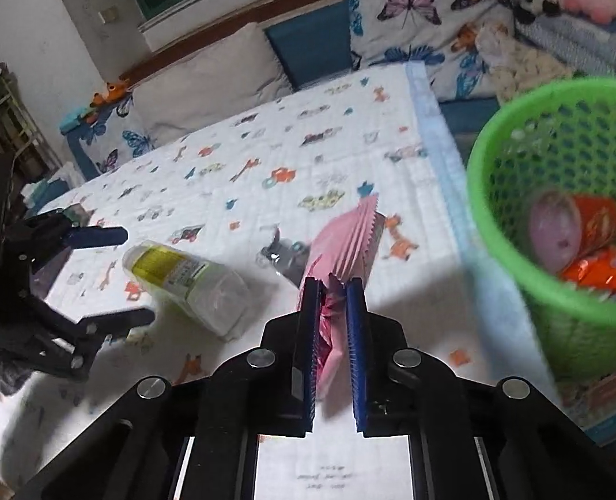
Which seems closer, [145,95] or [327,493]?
[327,493]

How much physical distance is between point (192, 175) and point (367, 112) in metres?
0.28

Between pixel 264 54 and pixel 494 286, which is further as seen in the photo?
pixel 264 54

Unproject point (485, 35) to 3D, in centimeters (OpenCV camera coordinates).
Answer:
(55.8, -66.3, 86.3)

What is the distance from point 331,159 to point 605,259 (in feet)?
1.11

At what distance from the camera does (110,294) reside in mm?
395

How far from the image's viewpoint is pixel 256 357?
0.279ft

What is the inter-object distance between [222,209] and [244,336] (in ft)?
0.62

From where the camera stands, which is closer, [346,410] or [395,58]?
[346,410]

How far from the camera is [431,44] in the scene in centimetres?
95.6

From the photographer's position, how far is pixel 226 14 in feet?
5.37

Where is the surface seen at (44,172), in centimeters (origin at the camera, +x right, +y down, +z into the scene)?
(-172.5, -42.2, 179.3)

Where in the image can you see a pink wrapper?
(347,242)

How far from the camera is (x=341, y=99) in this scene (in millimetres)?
511

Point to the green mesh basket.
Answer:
[612,184]

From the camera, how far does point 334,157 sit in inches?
15.89

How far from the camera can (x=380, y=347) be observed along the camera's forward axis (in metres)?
0.09

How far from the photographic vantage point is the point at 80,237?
0.850 ft

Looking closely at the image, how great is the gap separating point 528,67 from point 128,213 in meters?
1.07
